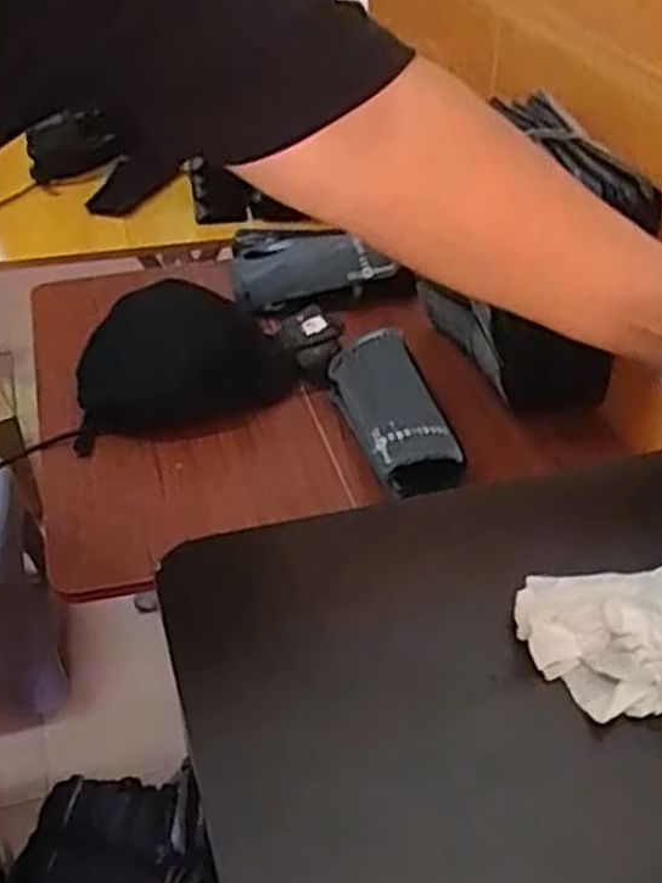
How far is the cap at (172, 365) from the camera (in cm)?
93.4
